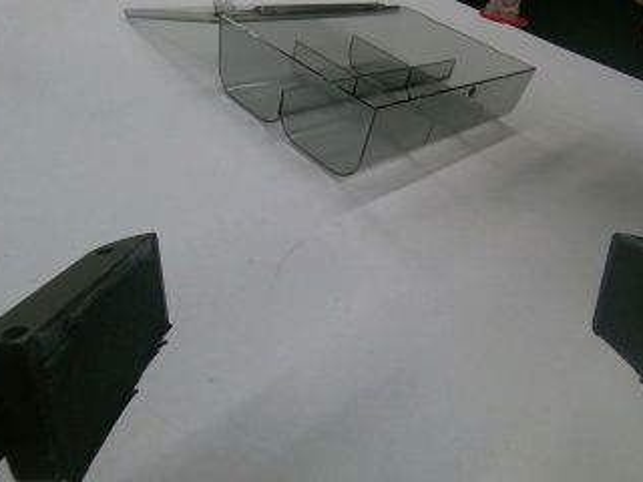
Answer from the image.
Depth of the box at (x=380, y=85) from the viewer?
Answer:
29.4 cm or so.
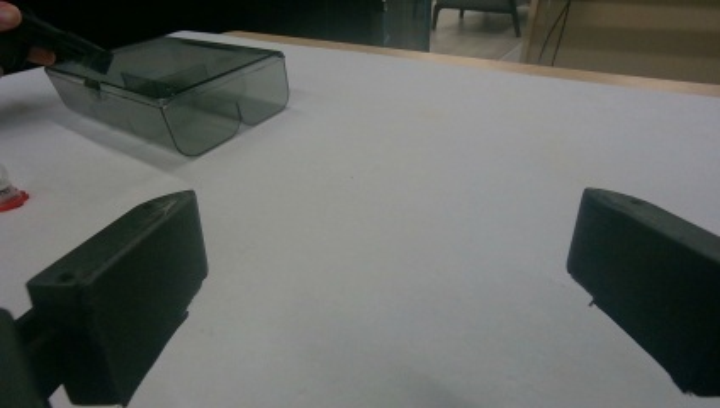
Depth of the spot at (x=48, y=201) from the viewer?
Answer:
24.4 cm or so.
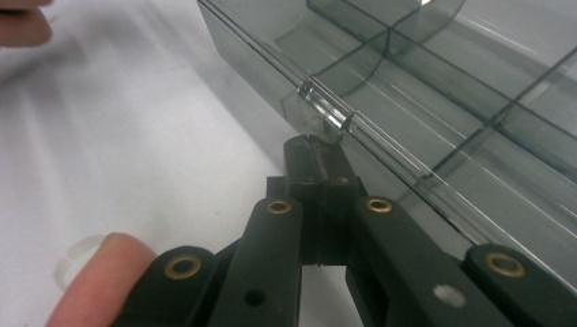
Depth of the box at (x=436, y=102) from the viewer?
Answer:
13.4 cm or so.
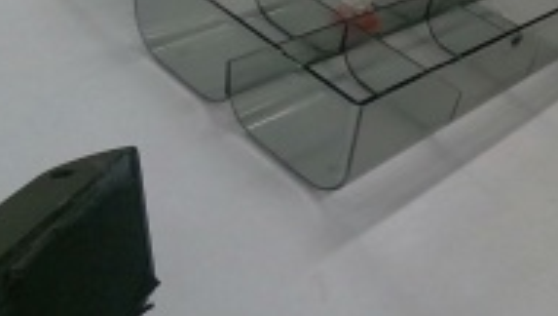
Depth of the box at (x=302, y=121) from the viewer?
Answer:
21.3 cm or so.
